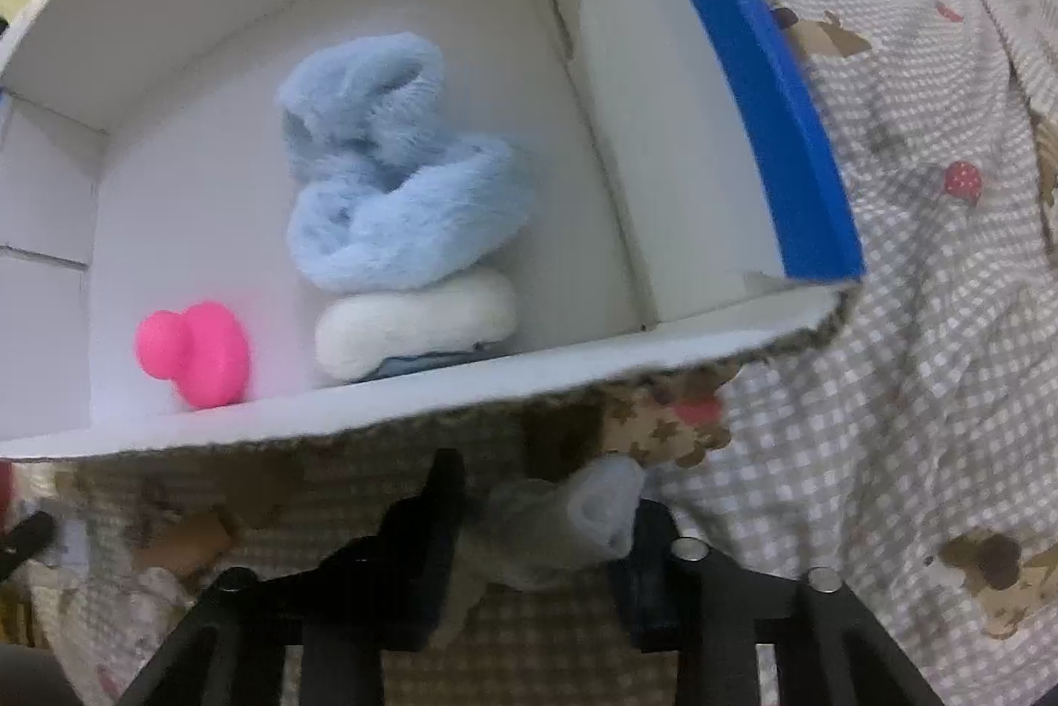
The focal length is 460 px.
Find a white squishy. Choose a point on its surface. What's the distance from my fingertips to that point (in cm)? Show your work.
Where the fingertips would meet: at (535, 475), depth ≈ 12.9 cm
White squishy: at (416, 318), depth ≈ 12.1 cm
Ahead = object depth − fingertip depth = 12.1 − 12.9 = -0.8 cm
Right of the fingertips ≈ -3.2 cm
Down from the fingertips ≈ -4.5 cm
Distance = √(ahead² + right² + down²) = √((-0.8)² + (-3.2)² + (-4.5)²) = 5.6 cm
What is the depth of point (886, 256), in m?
0.122
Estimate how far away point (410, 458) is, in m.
0.143
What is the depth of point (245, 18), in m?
0.170
